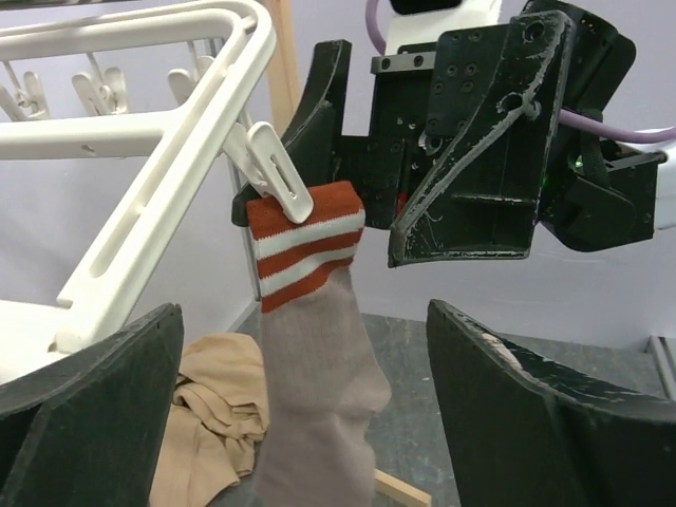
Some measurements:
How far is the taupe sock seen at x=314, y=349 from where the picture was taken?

10.1 inches

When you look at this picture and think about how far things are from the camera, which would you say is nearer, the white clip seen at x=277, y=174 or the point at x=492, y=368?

the point at x=492, y=368

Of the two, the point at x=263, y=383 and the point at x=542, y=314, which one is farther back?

the point at x=542, y=314

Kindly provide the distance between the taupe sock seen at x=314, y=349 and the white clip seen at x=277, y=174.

4.1 inches

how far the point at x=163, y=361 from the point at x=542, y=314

31.9 inches

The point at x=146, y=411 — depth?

4.3 inches

